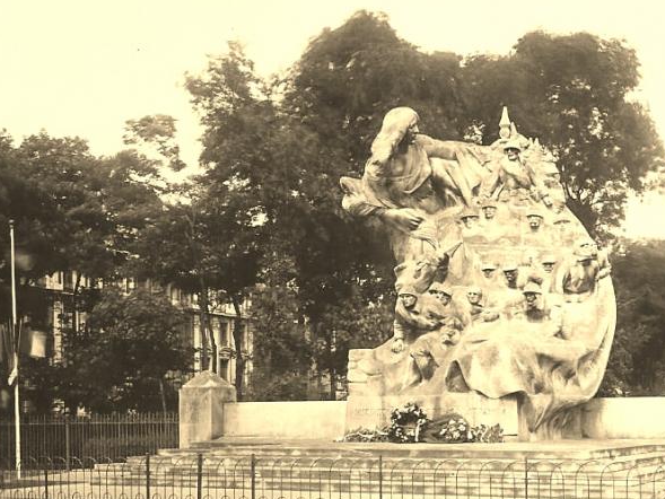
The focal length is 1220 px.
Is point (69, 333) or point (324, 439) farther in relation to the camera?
point (69, 333)

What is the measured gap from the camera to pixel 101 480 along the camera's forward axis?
19948 millimetres

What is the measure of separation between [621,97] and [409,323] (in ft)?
68.7

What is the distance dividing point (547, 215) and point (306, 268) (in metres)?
15.9

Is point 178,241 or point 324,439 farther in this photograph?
point 178,241

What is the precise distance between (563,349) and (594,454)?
11.1 feet

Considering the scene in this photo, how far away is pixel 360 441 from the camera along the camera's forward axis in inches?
789

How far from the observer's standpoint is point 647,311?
4220cm

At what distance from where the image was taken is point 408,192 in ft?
71.7

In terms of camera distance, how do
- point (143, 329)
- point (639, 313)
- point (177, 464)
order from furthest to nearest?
point (639, 313) → point (143, 329) → point (177, 464)

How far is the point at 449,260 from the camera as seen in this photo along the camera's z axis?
2126 centimetres

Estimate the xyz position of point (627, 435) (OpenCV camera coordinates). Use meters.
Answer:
(5.26, 3.31, 21.65)

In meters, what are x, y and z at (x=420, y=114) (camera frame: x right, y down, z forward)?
(2.49, -3.81, 34.34)

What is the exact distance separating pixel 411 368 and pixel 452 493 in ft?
14.8

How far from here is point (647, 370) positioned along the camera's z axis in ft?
142

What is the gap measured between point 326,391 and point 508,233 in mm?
21210

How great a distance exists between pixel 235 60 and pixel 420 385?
19.7m

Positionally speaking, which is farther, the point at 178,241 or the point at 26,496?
the point at 178,241

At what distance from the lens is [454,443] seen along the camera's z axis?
62.0 ft

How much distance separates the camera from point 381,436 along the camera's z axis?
65.4ft

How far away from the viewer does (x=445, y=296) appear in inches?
819

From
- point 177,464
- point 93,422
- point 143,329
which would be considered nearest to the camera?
point 177,464

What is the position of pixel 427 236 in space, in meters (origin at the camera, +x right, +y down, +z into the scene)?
(1.68, -0.23, 21.52)
